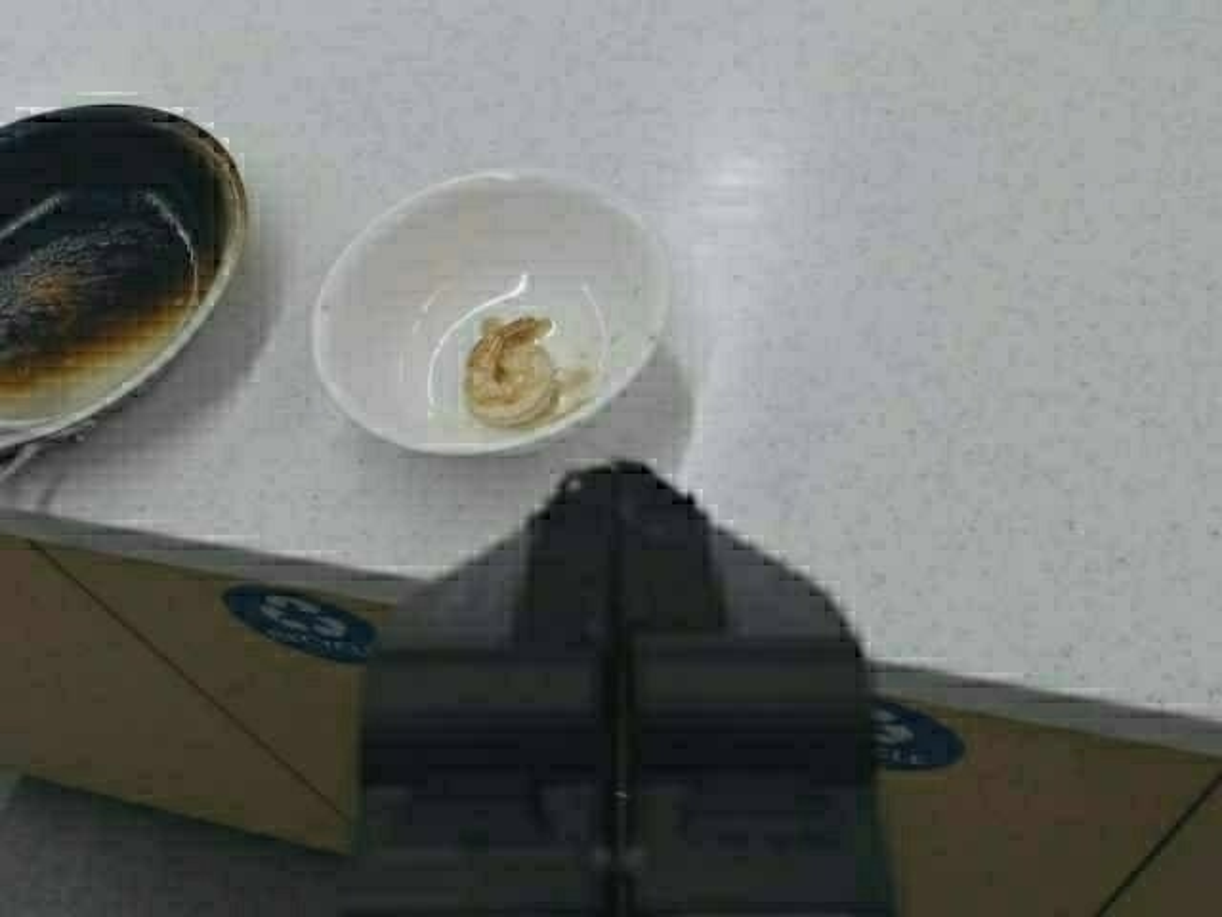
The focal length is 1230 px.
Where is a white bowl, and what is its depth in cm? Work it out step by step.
Pixel: (489, 243)
Endpoints: (316, 312), (665, 312)
Span in the image = 665 - 316 = 349 px
Actual span: about 13.7 cm
Distance = focal length * actual span / span in the image = 1230 * 13.7 / 349 = 48.3 cm
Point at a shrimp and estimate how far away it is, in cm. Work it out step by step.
Pixel: (510, 371)
Endpoints: (466, 375), (555, 370)
Span in the image = sqrt((555 - 466)^2 + (375 - 370)^2) = 89 px
Actual span: about 3.5 cm
Distance = focal length * actual span / span in the image = 1230 * 3.5 / 89 = 48.4 cm
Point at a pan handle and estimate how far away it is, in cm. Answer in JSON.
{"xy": [14, 463], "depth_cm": 50.1}
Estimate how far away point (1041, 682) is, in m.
0.422
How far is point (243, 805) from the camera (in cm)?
106.6
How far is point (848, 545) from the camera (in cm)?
45.2
